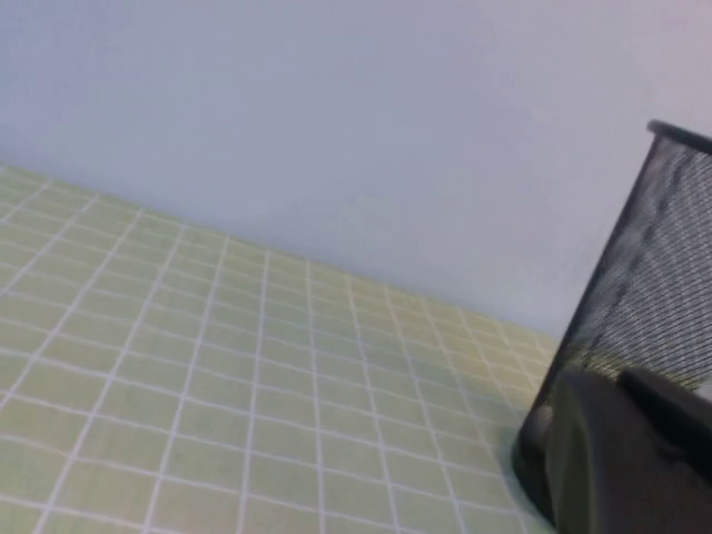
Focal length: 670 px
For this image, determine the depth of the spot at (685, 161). 39.6 cm
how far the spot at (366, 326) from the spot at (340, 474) 23.3 cm
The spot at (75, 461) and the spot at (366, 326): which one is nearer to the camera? the spot at (75, 461)
